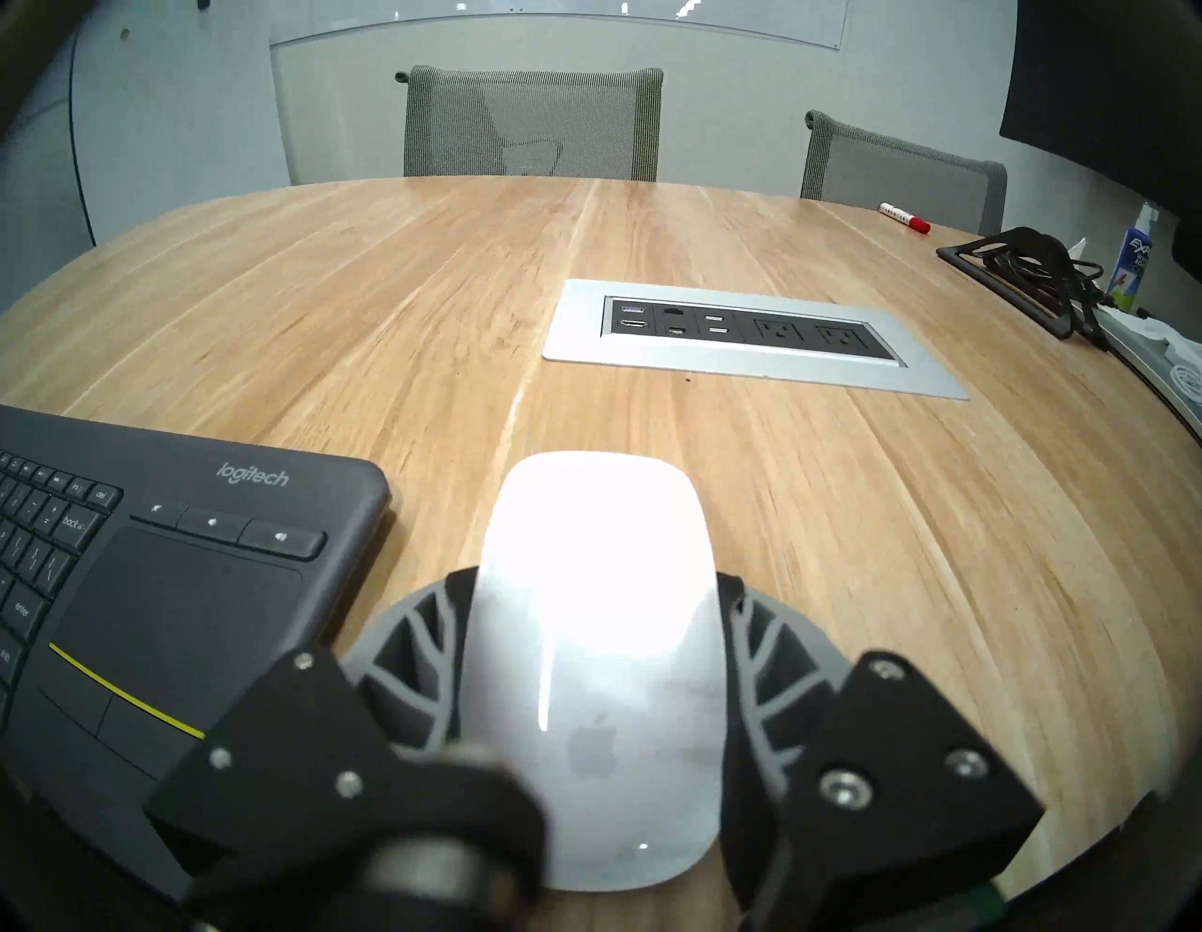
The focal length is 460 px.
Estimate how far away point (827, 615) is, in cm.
13.2
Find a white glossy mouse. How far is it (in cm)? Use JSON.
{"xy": [598, 618], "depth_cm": 9.8}
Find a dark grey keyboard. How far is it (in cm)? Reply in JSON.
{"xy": [162, 586], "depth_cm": 10.5}
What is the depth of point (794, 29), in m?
1.675
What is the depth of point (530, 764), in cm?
8.3
